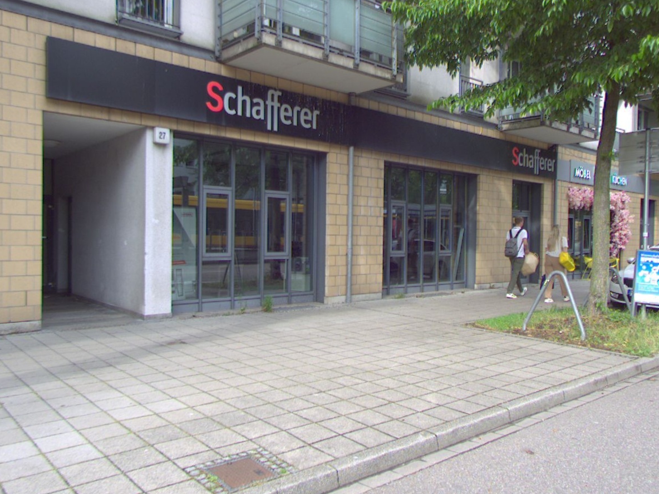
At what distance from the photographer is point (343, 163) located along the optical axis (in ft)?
37.1

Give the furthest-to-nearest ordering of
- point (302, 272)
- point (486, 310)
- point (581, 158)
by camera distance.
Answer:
point (581, 158), point (302, 272), point (486, 310)

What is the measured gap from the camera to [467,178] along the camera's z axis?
48.7ft

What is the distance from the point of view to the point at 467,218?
1486cm

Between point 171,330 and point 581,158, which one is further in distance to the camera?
point 581,158

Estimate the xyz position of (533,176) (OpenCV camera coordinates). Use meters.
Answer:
(5.98, -2.00, 16.29)

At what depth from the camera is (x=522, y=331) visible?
861cm

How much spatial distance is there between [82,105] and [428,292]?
875 centimetres

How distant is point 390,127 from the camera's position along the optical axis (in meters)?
12.0

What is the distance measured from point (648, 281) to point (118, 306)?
9.20 meters

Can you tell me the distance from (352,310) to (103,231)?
4.79 meters

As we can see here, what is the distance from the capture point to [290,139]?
10.4 metres

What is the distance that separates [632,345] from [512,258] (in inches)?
232

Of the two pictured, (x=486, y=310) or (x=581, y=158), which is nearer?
(x=486, y=310)

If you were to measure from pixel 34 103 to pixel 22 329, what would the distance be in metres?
2.98

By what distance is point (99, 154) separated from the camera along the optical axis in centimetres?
1024

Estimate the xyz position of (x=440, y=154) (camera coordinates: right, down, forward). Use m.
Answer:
(2.64, -2.11, 13.19)

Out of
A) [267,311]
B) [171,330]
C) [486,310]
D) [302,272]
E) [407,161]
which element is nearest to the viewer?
[171,330]

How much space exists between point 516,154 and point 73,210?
37.3ft

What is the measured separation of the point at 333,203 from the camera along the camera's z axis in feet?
36.6

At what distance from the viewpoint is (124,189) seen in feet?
30.6

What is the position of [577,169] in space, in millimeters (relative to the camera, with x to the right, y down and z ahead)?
(8000, -2396, 17952)

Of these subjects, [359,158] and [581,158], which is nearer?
[359,158]
